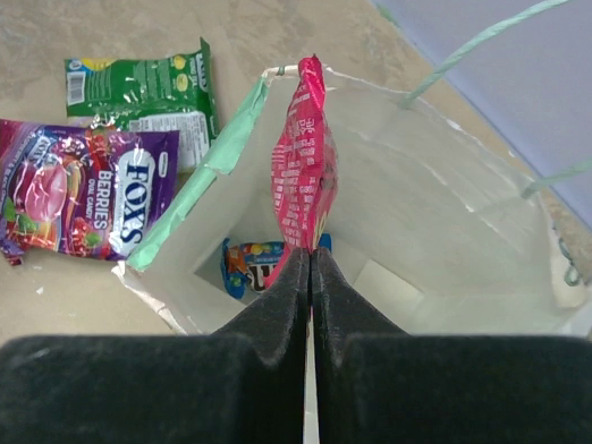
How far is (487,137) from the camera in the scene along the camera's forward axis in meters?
0.507

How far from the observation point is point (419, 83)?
509 millimetres

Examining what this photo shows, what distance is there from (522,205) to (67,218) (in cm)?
37.0

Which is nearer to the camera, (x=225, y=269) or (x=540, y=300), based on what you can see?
(x=540, y=300)

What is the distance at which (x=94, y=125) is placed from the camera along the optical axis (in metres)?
0.433

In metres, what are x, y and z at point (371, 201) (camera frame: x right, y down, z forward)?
(0.059, -0.016, 0.346)

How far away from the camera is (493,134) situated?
1.671 ft

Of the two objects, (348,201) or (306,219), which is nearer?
(306,219)

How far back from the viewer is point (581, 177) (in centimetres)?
47.6

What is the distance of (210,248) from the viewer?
410 millimetres

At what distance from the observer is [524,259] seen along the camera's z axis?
0.803ft

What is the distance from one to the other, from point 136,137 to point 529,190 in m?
0.346

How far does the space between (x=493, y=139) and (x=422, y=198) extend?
27.9 cm

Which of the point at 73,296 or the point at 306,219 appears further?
the point at 73,296

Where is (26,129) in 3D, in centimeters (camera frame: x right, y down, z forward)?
(-24.5, -8.4, 40.9)

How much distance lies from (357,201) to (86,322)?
0.276 m

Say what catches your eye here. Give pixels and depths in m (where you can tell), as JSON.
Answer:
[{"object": "small red packet", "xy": [304, 174], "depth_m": 0.150}, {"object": "thin loop handle", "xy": [533, 10]}]

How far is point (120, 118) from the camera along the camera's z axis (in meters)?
0.437
